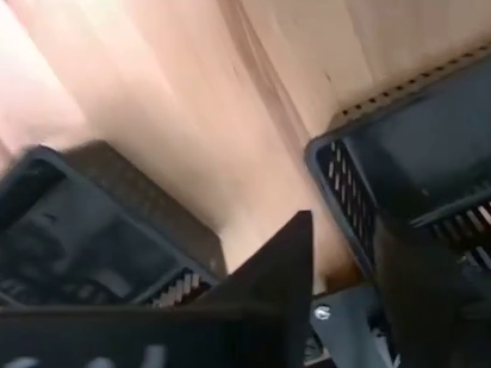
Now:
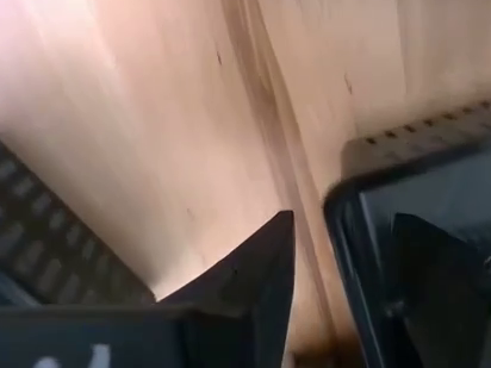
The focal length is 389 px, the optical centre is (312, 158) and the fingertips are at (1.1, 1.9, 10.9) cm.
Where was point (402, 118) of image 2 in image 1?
[370, 94]
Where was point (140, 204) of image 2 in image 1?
[200, 176]
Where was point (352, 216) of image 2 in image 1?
[331, 164]
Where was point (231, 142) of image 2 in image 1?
[254, 128]
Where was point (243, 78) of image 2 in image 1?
[253, 82]
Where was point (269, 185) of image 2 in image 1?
[285, 155]
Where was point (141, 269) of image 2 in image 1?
[208, 221]
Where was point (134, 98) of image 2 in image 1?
[188, 109]
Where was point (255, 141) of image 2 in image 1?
[270, 126]
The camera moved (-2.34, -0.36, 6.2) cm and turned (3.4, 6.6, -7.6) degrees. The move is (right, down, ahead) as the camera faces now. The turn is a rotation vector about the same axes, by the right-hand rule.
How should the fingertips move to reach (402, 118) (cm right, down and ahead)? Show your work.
Match in image 1: (370, 94)
Lens distortion: small
With the camera's turn undone = (370, 94) rotated by (-3.4, -6.6, 7.6) degrees = (331, 123)
Parallax in x = 331 - 402 = -71 px
Pixels from centre = 331 - 312 = 19 px
Depth = (focal length × move right - pixels from centre × move ahead) / parallax = (389 × (-2.34) - 19 × 6.2) / (-71) = (-910.26 - 117.8) / (-71) = -1028.06 / (-71) = 14.5 cm
Right of the camera = (x - centre x) × depth / focal length = (402 - 312) × 14.5 / 389 = 3.4 cm
Down from the camera = (y - centre y) × depth / focal length = (118 - 158) × 14.5 / 389 = -1.5 cm
From the fingertips = (right, down, depth) - fingertips = (3.4, -1.5, 14.5) - (1.1, 1.9, 10.9) = (2.3, -3.4, 3.6) cm
Between the fingers? no
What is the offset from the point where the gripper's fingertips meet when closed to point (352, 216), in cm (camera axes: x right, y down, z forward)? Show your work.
Match in image 1: (331, 164)
Lens distortion: small
With the camera's turn undone = (331, 164) rotated by (-3.4, -6.6, 7.6) degrees = (284, 187)
Parallax in x = 284 - 352 = -68 px
Pixels from centre = 284 - 312 = -28 px
Depth = (focal length × move right - pixels from centre × move ahead) / parallax = (389 × (-2.34) - (-28) × 6.2) / (-68) = (-910.26 - (-173.6)) / (-68) = -736.66 / (-68) = 10.8 cm
Right of the camera = (x - centre x) × depth / focal length = (352 - 312) × 10.8 / 389 = 1.1 cm
Down from the camera = (y - centre y) × depth / focal length = (216 - 158) × 10.8 / 389 = 1.6 cm
From the fingertips = (right, down, depth) - fingertips = (1.1, 1.6, 10.8) - (1.1, 1.9, 10.9) = (0.0, -0.3, -0.1) cm
Between the fingers? yes
